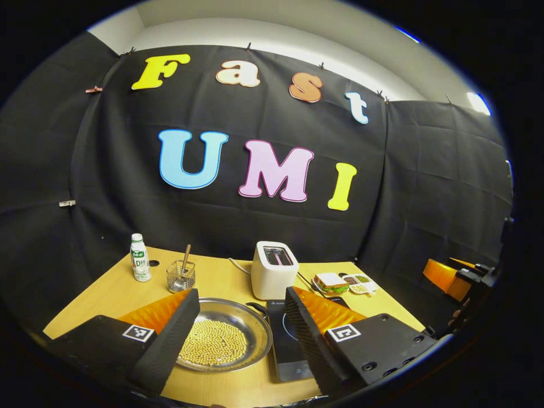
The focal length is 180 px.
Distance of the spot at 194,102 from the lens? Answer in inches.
About 27.7 inches from the camera.

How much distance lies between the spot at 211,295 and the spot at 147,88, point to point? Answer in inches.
46.0 inches or so.

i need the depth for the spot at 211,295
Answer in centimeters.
Roughly 51.7 centimeters from the viewpoint.

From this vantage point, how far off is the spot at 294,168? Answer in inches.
Roughly 35.0 inches from the viewpoint.

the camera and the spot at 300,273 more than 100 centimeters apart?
No

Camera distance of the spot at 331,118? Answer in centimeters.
Somewhere near 90.7 centimeters.

